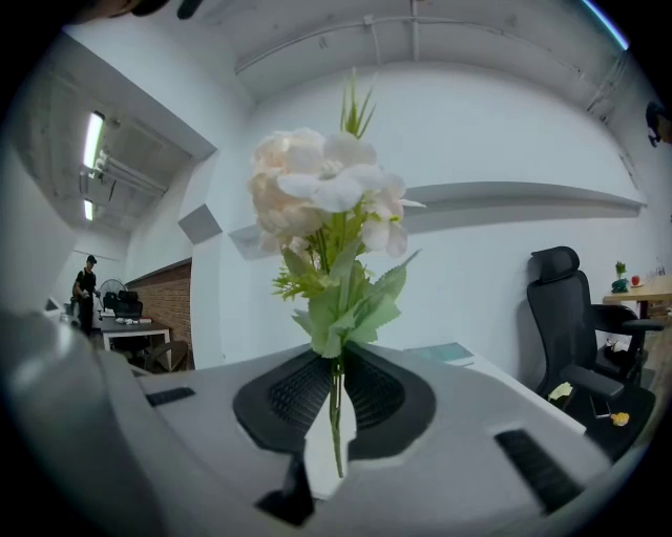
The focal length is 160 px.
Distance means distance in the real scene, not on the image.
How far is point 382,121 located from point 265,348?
1537 mm

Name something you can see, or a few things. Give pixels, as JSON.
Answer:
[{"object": "blossoms", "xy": [315, 194]}, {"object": "stems", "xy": [336, 404]}]

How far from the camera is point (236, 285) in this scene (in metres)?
0.905

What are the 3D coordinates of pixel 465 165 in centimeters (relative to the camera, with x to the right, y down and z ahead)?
(61.3, -47.7, 55.7)

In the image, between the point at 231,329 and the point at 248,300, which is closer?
the point at 231,329

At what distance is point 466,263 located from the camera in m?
0.638

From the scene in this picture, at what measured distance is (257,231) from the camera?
917 millimetres

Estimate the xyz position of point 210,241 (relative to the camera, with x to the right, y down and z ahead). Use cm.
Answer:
(-85.1, -15.7, 89.6)

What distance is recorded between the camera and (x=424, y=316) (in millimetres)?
658

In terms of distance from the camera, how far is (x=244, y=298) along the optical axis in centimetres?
94.1

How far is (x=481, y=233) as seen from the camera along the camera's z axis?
634 millimetres

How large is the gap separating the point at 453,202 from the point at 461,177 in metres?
0.165

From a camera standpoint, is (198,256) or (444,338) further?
(198,256)

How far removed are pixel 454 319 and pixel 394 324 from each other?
0.937 feet

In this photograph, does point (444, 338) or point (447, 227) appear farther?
point (447, 227)

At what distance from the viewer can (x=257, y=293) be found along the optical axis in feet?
3.060

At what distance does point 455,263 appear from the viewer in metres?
0.656

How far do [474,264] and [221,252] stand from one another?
1.384 meters
